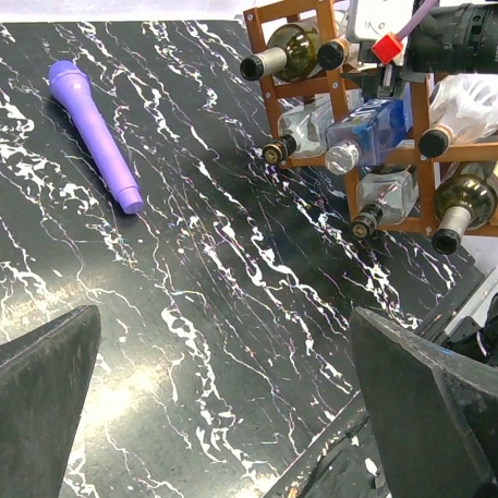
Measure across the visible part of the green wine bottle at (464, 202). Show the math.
True size ~ 7.0 cm
Opposite edges: (439, 187), (489, 217)
Size in the image = sqrt((489 - 439)**2 + (217 - 187)**2) = 58 px
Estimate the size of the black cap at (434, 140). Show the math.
True size ~ 3.0 cm
Opposite edges: (434, 129), (434, 157)
Size in the image = 157 - 129 = 28 px
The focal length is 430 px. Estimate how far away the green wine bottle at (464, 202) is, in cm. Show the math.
Distance from the camera = focal length * true size / size in the image = 430 * 7.0 / 58 = 51.9 cm
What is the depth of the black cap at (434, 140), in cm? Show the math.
Distance from the camera = focal length * true size / size in the image = 430 * 3.0 / 28 = 46.1 cm
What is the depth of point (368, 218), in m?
0.543
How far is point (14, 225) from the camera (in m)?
0.442
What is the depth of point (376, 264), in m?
0.646
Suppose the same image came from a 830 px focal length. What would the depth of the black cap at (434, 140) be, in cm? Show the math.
Distance from the camera = focal length * true size / size in the image = 830 * 3.0 / 28 = 88.9 cm
